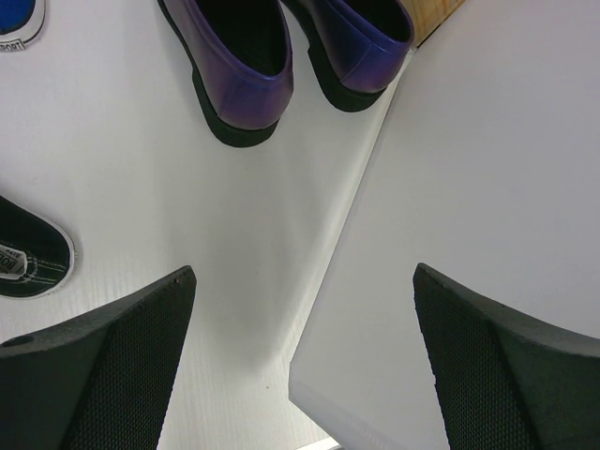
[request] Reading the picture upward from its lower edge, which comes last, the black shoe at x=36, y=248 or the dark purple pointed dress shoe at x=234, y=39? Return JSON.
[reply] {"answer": "the dark purple pointed dress shoe"}
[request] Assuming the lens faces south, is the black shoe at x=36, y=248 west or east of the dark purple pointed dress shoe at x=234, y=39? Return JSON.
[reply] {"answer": "east"}
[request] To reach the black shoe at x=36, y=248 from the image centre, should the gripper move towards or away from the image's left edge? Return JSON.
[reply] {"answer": "towards"}
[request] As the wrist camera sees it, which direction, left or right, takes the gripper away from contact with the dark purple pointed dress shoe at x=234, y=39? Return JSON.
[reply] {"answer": "right"}
